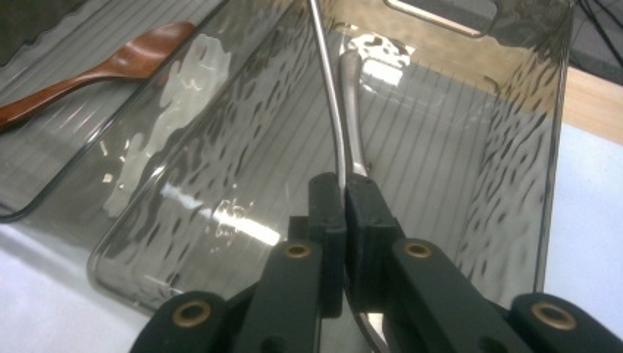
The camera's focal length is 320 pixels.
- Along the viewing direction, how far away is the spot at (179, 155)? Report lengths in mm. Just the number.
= 136
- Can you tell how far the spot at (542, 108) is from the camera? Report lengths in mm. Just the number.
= 175
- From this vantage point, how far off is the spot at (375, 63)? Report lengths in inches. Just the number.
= 10.3
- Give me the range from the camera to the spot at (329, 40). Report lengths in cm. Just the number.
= 26.9
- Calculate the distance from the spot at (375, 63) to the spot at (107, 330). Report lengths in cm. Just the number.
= 25.6
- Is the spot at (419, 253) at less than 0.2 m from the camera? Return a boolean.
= True
